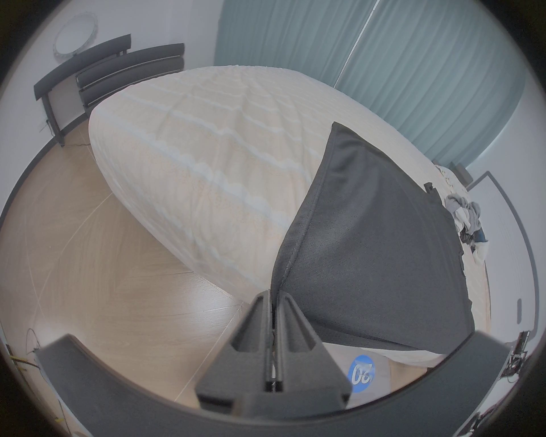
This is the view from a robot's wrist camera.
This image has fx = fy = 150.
Is the spot at pixel (152, 132) in excess of 8cm from the lens? Yes.
Estimate depth: the spot at pixel (155, 288). A rough figure will do. About 40cm.
From where this photo was taken, how far away is the spot at pixel (165, 105)? A rough figure will do. About 21cm.
which of the spot at pixel (367, 96) and the spot at pixel (303, 303) does the camera see from farther away The spot at pixel (367, 96).
Along the viewing direction, how far away is the spot at pixel (178, 139)? A rough figure will do. About 17cm.
If you stretched a string from the spot at pixel (155, 288) straight to the spot at pixel (303, 303), how long would it be? A rough figure will do. About 54cm.
